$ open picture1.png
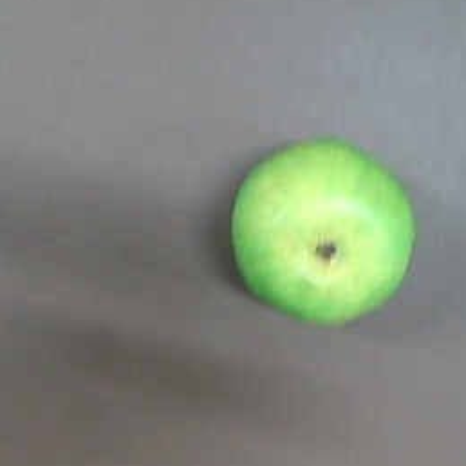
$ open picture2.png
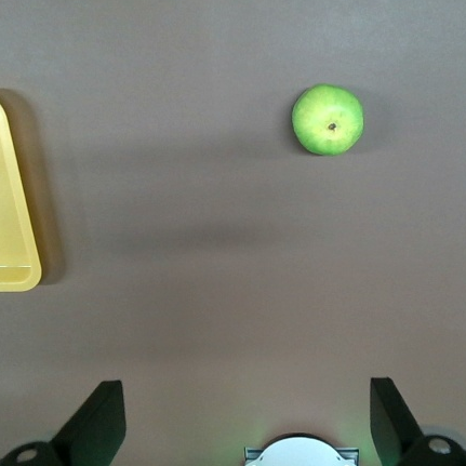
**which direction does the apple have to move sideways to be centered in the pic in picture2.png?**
left

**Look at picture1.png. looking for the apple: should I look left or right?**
right

